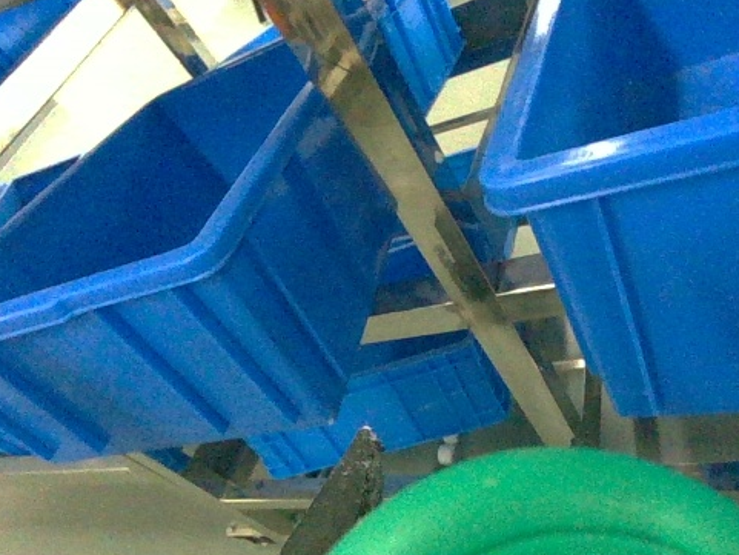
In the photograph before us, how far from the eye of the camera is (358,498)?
0.093 m

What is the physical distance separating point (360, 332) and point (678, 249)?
0.950 feet

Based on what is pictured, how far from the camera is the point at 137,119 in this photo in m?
0.819

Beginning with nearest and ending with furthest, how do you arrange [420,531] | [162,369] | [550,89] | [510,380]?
1. [420,531]
2. [550,89]
3. [162,369]
4. [510,380]

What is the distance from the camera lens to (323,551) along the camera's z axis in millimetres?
85

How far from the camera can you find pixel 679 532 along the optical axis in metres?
0.066

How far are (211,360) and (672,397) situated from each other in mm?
292

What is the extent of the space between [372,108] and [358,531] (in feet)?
1.121

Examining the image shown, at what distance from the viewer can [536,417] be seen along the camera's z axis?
0.637 m

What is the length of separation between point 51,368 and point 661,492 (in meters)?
0.487

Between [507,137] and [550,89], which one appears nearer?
[507,137]

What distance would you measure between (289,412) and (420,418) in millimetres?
505

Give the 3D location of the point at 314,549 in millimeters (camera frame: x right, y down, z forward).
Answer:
(-8, 39, 86)

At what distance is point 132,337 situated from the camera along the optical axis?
420mm

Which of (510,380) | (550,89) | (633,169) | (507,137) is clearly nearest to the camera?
(633,169)

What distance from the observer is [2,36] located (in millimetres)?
1040

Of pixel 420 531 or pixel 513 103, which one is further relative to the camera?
pixel 513 103

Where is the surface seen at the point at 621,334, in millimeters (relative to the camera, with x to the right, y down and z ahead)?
(126, 28, 298)

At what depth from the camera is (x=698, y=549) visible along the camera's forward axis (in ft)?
0.214

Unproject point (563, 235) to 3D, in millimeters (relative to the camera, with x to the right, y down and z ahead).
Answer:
(86, -18, 268)

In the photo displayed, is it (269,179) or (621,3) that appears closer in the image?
(269,179)

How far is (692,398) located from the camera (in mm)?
317

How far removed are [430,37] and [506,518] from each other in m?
0.978
